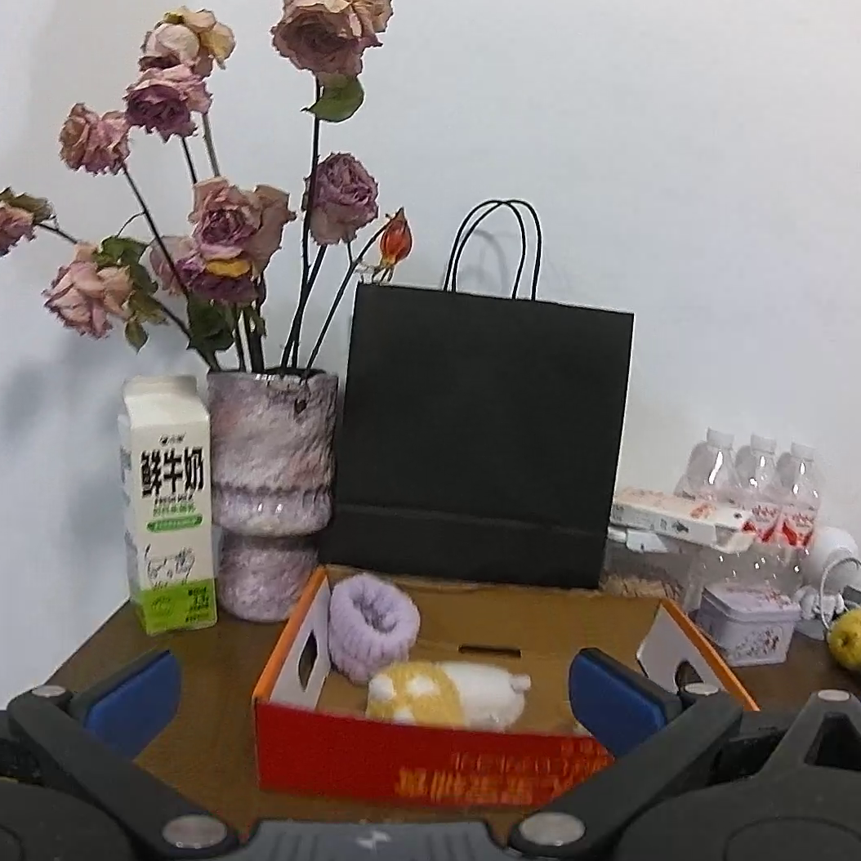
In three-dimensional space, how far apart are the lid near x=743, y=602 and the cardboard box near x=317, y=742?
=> 469 millimeters
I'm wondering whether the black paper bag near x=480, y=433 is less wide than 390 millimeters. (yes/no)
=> yes
